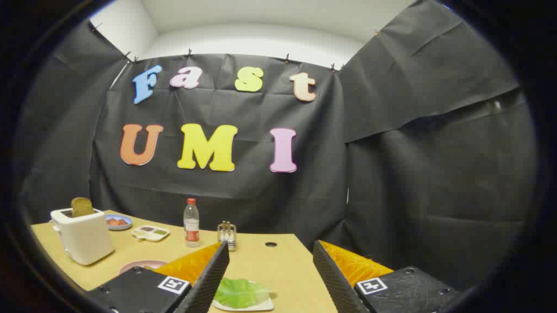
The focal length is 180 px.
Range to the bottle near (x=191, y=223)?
57 centimeters.
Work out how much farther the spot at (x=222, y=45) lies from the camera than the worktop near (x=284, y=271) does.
76 centimeters.
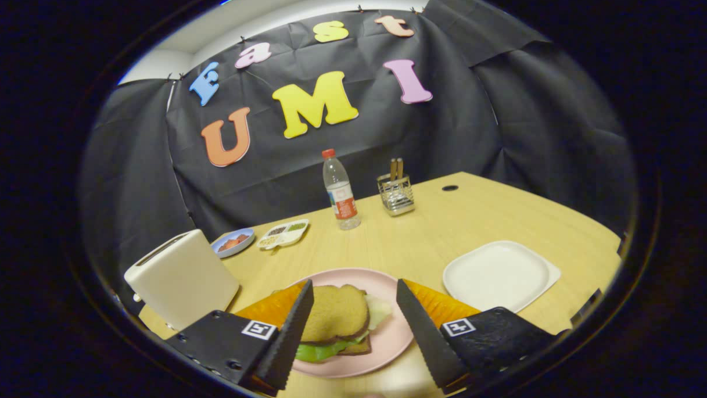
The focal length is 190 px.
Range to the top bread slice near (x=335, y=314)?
16 centimeters.
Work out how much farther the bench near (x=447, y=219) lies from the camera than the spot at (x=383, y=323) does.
22 centimeters.
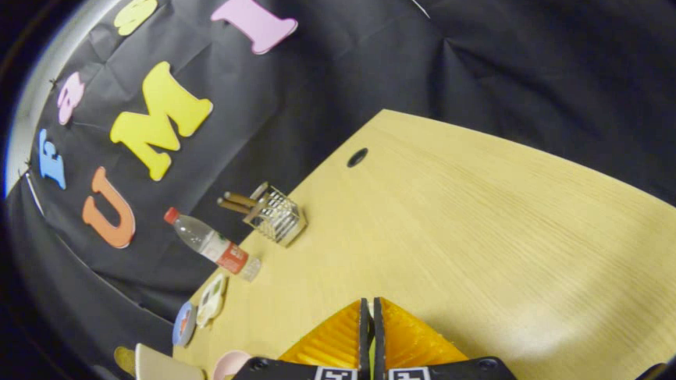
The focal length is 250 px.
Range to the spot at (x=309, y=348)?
9 centimeters.
